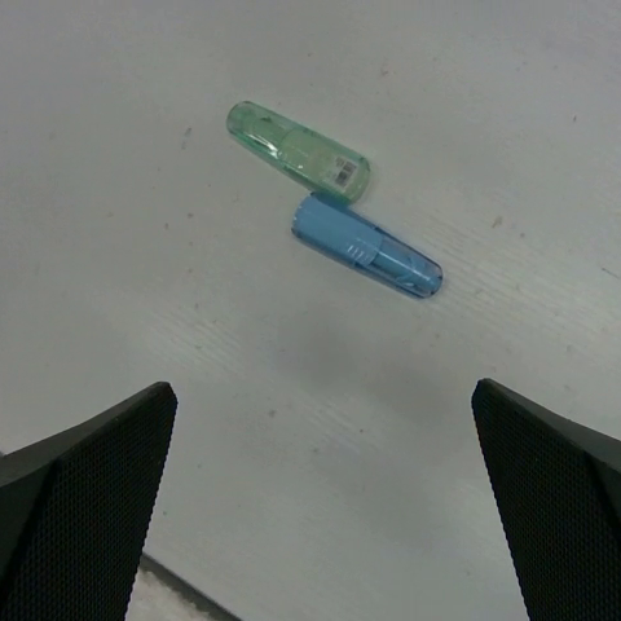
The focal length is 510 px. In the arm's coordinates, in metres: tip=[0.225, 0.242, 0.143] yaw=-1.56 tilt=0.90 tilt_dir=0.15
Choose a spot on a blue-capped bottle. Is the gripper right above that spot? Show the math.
Blue-capped bottle: pixel (325, 225)
Going straight down, the gripper lands at: (369, 353)
Offset right in the image ~ -0.020 m
Offset up in the image ~ 0.067 m
Image right, in the arm's axes = (cos(yaw), sin(yaw)) = (cos(-1.56), sin(-1.56)) = (0.011, -1.000)
Image up, in the arm's axes = (-sin(yaw), cos(yaw)) = (1.000, 0.011)
Move = offset right * image right + offset up * image up = -0.020 * (0.011, -1.000) + 0.067 * (1.000, 0.011) = (0.067, 0.021) m
Goal = tip + move = (0.225, 0.242) + (0.067, 0.021) = (0.292, 0.263) m
Distance to move = sqrt(0.067**2 + 0.021**2) = 0.070 m
Lined up (within 0.02 m)? 0.070 >= 0.02, so no
